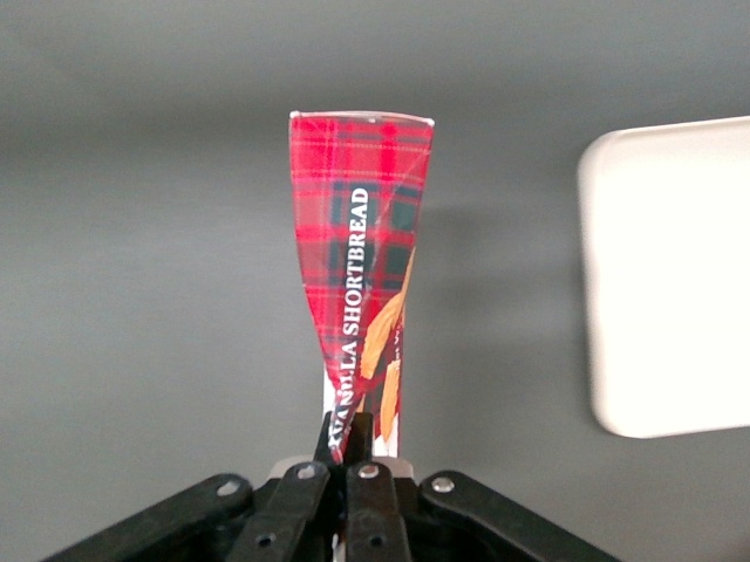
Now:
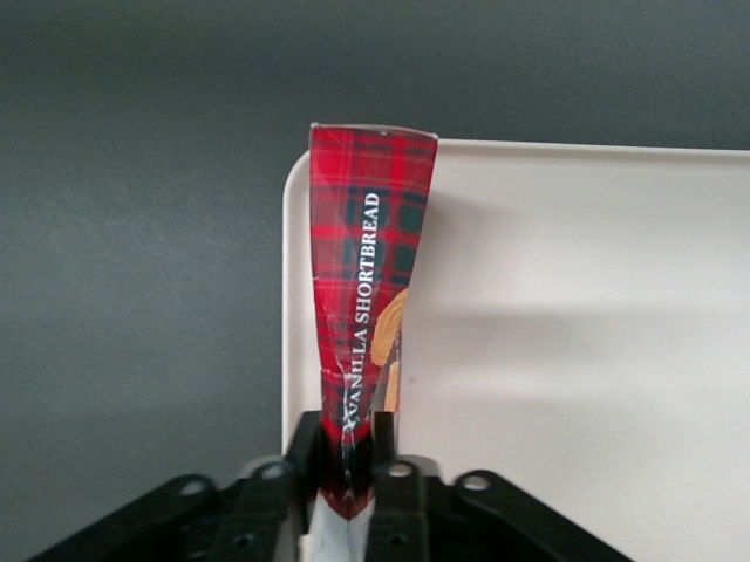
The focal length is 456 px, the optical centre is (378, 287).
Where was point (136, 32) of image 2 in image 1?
[477, 83]
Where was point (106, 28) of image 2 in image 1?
[459, 84]
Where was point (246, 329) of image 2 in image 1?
[558, 260]
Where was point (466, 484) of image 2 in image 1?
on the gripper
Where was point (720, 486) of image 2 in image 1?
out of view
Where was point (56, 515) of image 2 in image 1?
[457, 383]
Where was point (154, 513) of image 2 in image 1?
on the gripper
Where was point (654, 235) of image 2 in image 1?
out of view
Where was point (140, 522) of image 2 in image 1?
on the gripper
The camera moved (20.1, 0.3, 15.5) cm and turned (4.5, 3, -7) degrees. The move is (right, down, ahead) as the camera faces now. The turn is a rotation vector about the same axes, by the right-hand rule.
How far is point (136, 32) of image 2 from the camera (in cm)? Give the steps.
Same point in image 1: (477, 83)
Lens distortion: small
Corrected for the turn = (477, 83) rotated by (-4.5, -3, 7) degrees = (471, 138)
Disparity in x = 471 − 136 = 335 px
Pixels from centre = 471 − 378 = 93 px
Depth = (focal length × move right − pixels from centre × move ahead) / disparity = (456 × 20.1 − 93 × 15.5) / 335 = (9165.6 − 1441.5) / 335 = 7724.1 / 335 = 23.1 cm
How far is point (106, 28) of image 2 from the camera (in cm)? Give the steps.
Same point in image 1: (459, 84)
Lens distortion: small
Corrected for the turn = (459, 84) rotated by (-4.5, -3, 7) degrees = (454, 136)
Disparity in x = 454 − 106 = 348 px
Pixels from centre = 454 − 378 = 76 px
Depth = (focal length × move right − pixels from centre × move ahead) / disparity = (456 × 20.1 − 76 × 15.5) / 348 = (9165.6 − 1178) / 348 = 7987.6 / 348 = 23.0 cm
